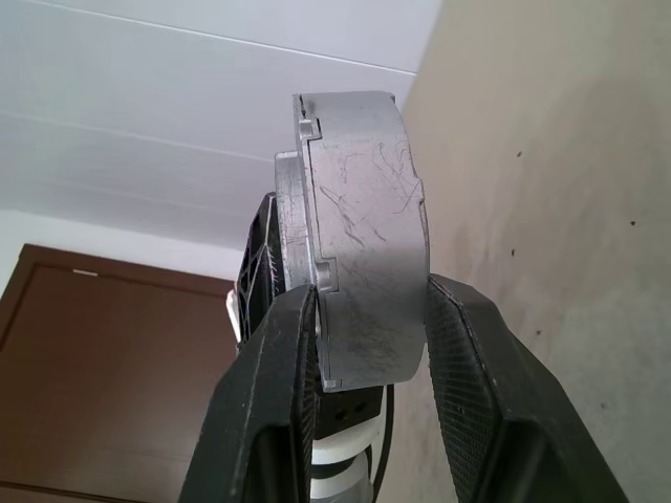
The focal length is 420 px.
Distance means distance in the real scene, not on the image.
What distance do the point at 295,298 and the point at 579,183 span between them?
0.171m

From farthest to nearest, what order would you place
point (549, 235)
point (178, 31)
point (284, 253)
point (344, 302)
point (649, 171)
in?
point (178, 31) → point (549, 235) → point (649, 171) → point (284, 253) → point (344, 302)

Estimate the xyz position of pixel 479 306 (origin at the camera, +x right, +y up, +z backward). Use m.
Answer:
(0.028, -0.010, -0.077)

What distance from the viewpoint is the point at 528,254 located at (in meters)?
0.230

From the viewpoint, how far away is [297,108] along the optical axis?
10.8 cm

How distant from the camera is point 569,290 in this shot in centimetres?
18.8

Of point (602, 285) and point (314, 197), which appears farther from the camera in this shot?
point (602, 285)

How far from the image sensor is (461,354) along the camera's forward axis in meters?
0.072

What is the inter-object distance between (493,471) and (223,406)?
1.68 inches

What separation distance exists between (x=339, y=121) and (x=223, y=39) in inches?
28.67

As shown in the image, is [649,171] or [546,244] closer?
[649,171]

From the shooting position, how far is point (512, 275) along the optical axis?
246 mm

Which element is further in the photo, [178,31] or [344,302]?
[178,31]

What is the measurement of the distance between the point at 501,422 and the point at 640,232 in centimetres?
13.3

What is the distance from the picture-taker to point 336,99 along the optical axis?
0.364ft

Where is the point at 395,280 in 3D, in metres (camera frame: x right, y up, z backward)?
(0.015, -0.007, -0.095)

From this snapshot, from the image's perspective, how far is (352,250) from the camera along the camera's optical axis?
0.094 meters

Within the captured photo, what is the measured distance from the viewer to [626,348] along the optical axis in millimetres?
148

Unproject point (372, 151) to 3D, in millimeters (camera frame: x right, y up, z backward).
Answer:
(10, 24, -99)

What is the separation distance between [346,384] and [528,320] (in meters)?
0.150

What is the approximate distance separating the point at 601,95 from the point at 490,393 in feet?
0.603

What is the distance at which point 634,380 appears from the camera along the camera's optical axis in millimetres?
142

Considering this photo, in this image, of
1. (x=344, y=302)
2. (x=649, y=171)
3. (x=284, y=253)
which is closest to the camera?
(x=344, y=302)
